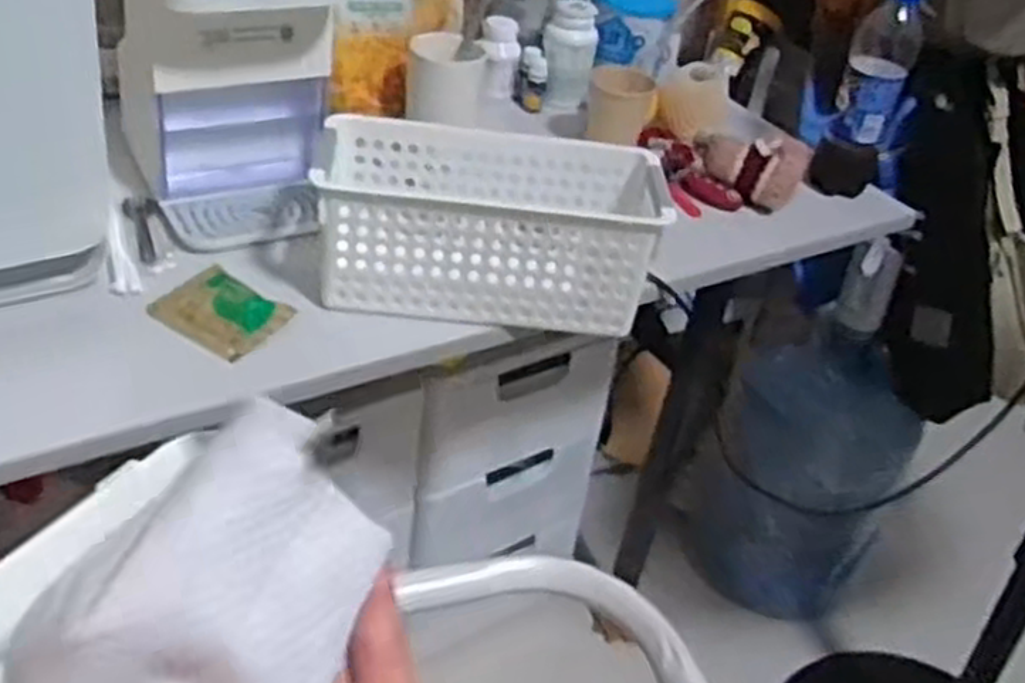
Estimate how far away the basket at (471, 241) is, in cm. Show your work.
Opposite edges: (310, 182), (675, 218)
Actual size: about 30.4 cm
Apparent size = sqrt((675 - 310)^2 + (218 - 182)^2) = 367 px
Focal length: about 1020 px
Distance from the camera = focal length * actual size / apparent size = 1020 * 30.4 / 367 = 84.5 cm
